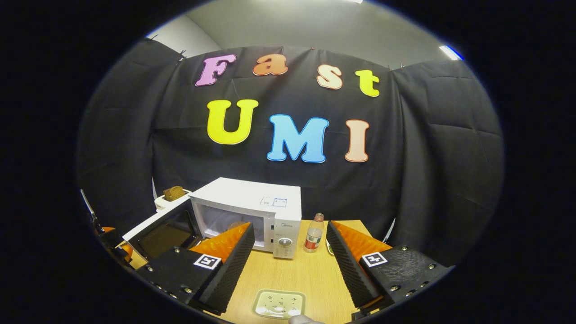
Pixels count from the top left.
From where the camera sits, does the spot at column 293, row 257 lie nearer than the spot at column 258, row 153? yes
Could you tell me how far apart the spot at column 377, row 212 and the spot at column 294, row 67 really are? 130 cm
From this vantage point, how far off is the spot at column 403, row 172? 73 cm
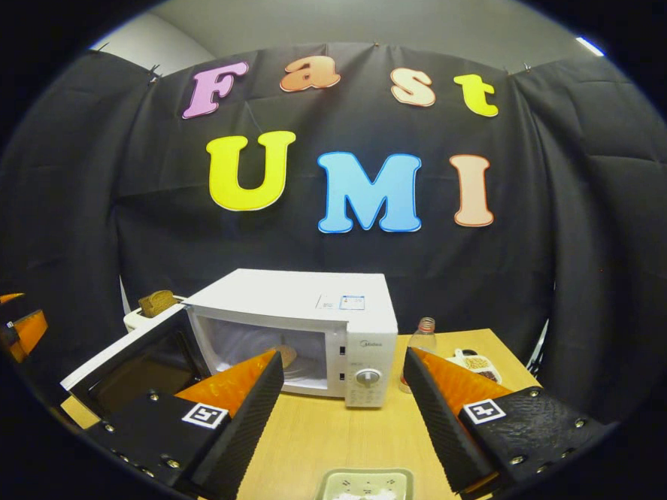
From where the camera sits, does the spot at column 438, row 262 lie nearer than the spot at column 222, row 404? no
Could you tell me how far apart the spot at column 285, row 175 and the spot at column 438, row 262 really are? 62 cm
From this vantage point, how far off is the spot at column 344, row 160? 75 cm
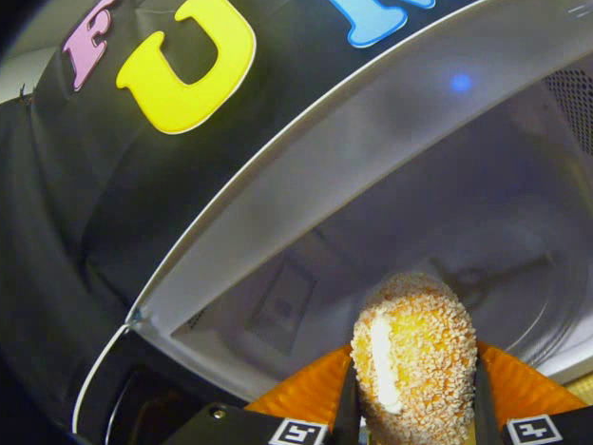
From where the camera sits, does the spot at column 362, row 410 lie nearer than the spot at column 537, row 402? no
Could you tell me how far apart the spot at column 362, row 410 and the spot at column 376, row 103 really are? 12 cm
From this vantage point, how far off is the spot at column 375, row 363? 10 cm
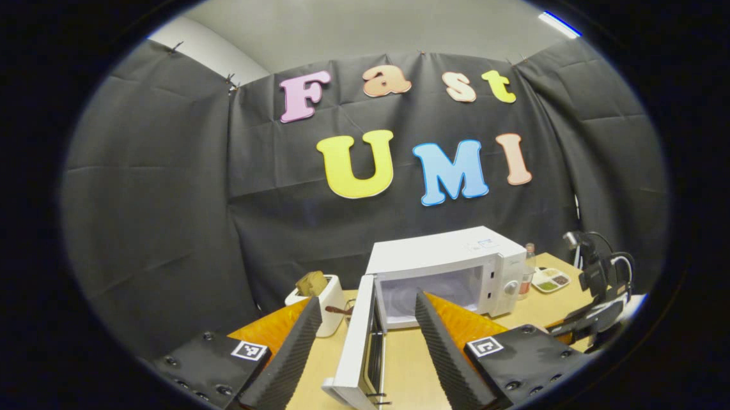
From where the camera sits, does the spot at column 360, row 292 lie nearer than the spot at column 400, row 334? yes
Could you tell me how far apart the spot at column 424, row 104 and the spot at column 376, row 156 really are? 45 cm
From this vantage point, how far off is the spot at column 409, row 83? 95 cm
